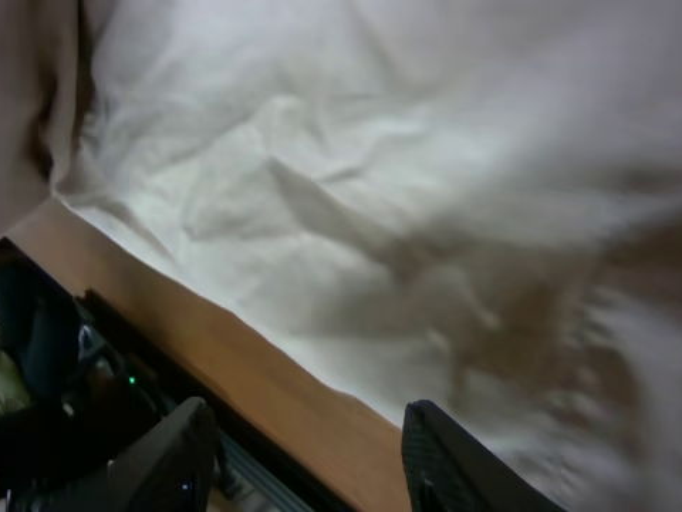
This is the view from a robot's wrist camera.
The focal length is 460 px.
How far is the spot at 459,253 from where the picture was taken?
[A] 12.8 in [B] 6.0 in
[B]
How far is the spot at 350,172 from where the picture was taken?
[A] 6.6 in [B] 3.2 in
[A]
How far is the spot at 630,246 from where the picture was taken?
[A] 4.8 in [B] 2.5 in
[A]
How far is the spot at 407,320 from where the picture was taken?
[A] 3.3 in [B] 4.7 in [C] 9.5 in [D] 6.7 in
[D]
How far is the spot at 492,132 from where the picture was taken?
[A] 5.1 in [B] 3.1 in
[A]
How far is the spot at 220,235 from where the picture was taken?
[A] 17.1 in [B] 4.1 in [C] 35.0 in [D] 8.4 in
[D]
